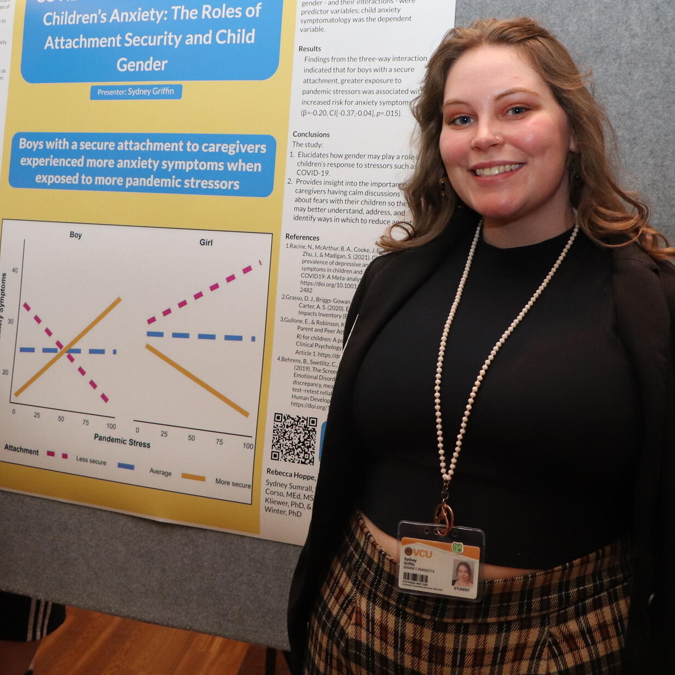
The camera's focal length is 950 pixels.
<question>How broad is the black turtleneck top at column 516, row 411? Measure in m.</question>
<answer>0.43m</answer>
<question>how far between the pearl necklace at column 481, row 374 and the research poster at column 149, row 217
Measure in m.</question>
<answer>0.85m</answer>
<question>What's the physical length of the pearl necklace at column 481, row 374? Measure in m.</question>
<answer>0.44m</answer>
<question>Given the black turtleneck top at column 516, row 411 and the research poster at column 149, row 217, return the one closer to the camera.</question>
<answer>the black turtleneck top</answer>
<question>Along the viewing direction, how far away is the pearl necklace at column 481, row 374? Measure in m.</question>
<answer>1.28m</answer>
